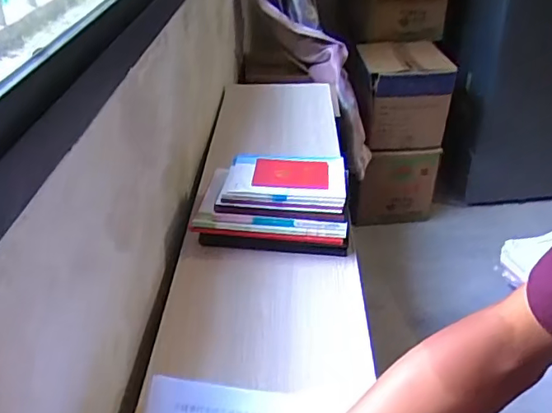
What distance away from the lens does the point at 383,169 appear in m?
2.002

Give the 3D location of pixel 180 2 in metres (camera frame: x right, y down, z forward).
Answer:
(-0.185, -0.397, 1.032)

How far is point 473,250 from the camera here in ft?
6.658

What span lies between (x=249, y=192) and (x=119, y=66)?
288 mm

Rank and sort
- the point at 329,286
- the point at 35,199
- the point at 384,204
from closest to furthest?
the point at 35,199
the point at 329,286
the point at 384,204

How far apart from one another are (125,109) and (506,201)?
190.4 cm

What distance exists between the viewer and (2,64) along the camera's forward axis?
747 mm

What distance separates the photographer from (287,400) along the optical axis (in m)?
0.591

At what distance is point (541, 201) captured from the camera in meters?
2.228

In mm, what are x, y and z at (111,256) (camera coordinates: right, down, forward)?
(-202, 61, 650)

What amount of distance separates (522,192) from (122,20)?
196.0cm

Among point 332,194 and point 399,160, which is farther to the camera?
point 399,160

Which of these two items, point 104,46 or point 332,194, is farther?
point 332,194

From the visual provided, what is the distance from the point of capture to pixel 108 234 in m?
0.645

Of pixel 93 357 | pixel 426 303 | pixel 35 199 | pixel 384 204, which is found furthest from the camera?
pixel 384 204

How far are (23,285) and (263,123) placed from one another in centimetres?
118.6

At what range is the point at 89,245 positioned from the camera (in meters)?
0.588

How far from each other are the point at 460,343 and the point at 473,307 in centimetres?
160.2

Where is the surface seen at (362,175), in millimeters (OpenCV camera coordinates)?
(323, -115, 1967)

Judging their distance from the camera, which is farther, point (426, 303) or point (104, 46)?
point (426, 303)

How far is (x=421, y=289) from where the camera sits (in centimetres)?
191.7

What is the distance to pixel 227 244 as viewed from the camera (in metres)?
0.902

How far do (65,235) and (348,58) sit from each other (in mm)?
1408
